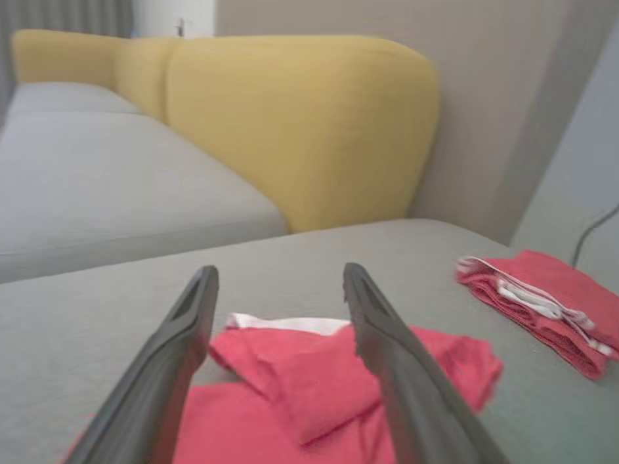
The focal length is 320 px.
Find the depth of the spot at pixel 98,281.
31.5 centimetres.

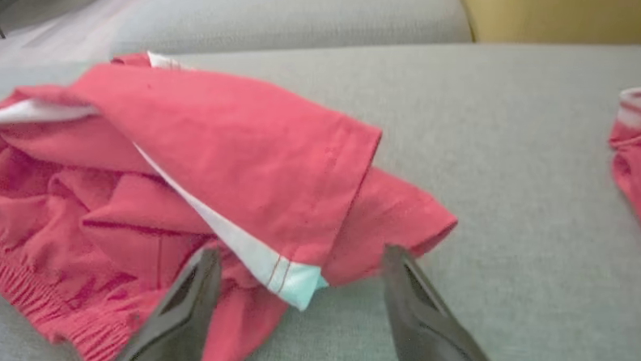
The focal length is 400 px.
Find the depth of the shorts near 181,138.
15.3 centimetres.

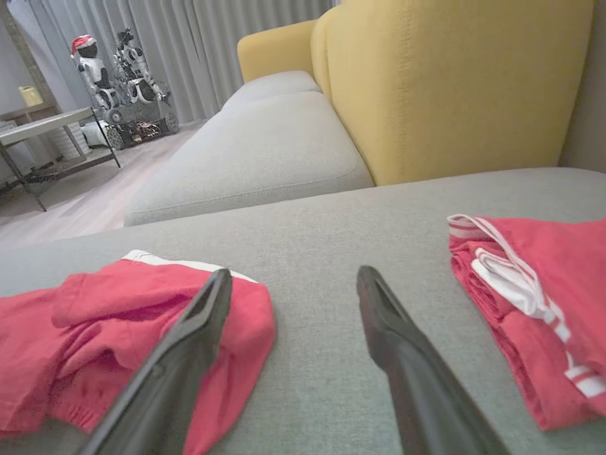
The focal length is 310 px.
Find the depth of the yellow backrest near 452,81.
49.2 centimetres.

